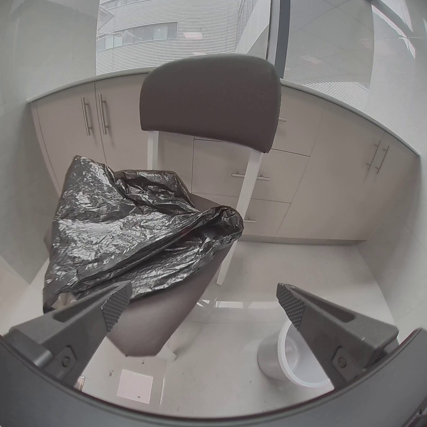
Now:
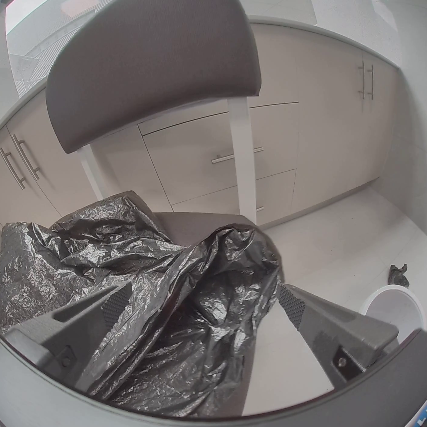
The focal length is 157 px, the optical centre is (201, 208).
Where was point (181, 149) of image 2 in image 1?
[214, 158]
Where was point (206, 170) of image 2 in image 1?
[225, 178]
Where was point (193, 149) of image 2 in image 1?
[223, 161]
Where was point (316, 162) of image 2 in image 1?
[308, 205]
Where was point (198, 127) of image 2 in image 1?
[232, 148]
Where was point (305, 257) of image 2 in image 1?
[273, 274]
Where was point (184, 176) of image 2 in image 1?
[209, 176]
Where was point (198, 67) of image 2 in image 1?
[243, 129]
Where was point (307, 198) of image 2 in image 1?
[292, 230]
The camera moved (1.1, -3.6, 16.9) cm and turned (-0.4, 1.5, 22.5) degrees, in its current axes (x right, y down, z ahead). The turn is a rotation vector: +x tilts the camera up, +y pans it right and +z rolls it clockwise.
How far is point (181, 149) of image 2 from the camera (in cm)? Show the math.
In image 1: (214, 158)
Lens distortion: small
Without the rotation = (214, 158) rotated by (0.4, -1.5, -22.5) degrees = (190, 156)
Parallax in x = 190 − 181 = 9 px, too small to triangulate
Depth ≈ 38.4 cm
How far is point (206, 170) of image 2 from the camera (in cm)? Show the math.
In image 1: (225, 178)
Lens distortion: small
Without the rotation = (225, 178) rotated by (0.4, -1.5, -22.5) degrees = (207, 171)
Parallax in x = 207 − 206 = 1 px, too small to triangulate
Depth ≈ 43.5 cm
